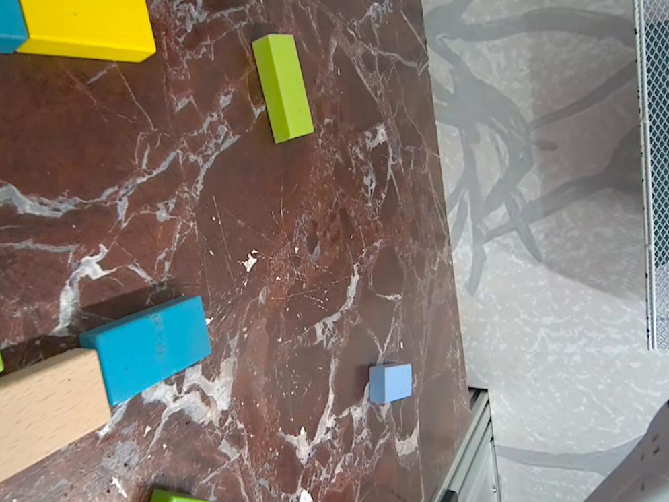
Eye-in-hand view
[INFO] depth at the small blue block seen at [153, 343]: 20.4 cm.
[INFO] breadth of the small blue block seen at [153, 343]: 3.1 cm.
